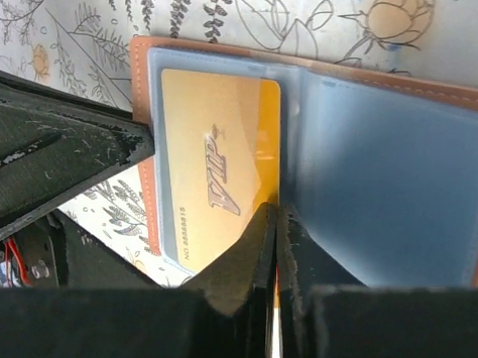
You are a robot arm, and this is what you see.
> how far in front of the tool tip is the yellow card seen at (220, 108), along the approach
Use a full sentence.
Along the gripper's pointing direction, the yellow card seen at (220, 108) lies ahead of the fingertips by 2.9cm.
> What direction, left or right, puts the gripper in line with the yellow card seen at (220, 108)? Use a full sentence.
To grasp the yellow card seen at (220, 108), the jaws have to slide left.
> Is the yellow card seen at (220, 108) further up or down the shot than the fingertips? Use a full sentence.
In the shot, the yellow card seen at (220, 108) appears further up.
